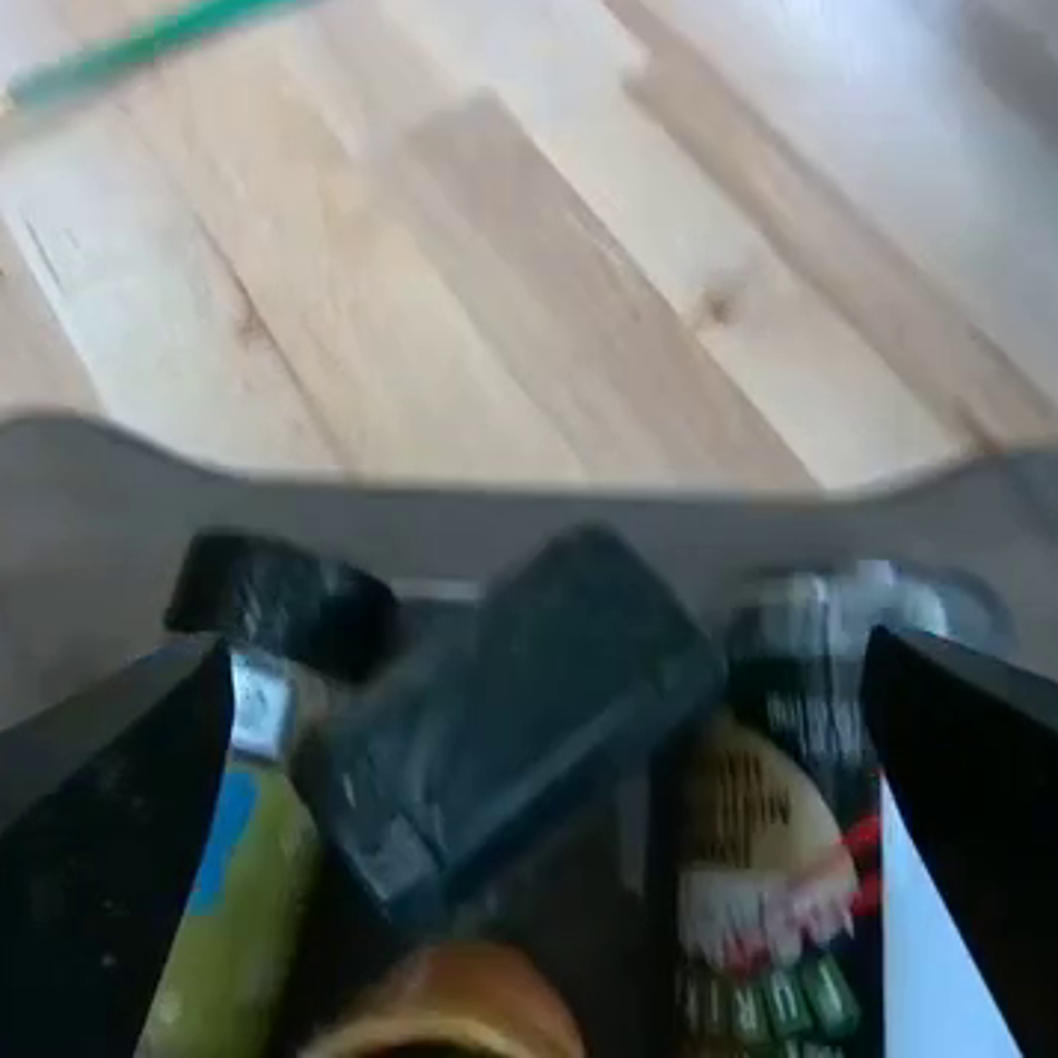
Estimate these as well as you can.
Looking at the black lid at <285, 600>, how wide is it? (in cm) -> 2 centimetres.
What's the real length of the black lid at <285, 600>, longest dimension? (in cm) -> 4 centimetres.
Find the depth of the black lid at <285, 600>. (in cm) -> 17 centimetres.
